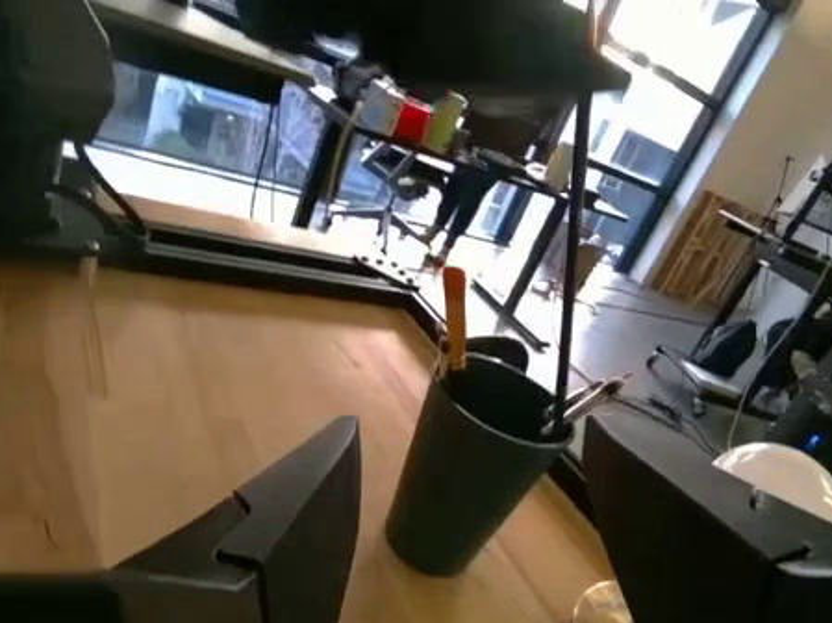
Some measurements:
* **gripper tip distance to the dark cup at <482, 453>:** 0.18 metres
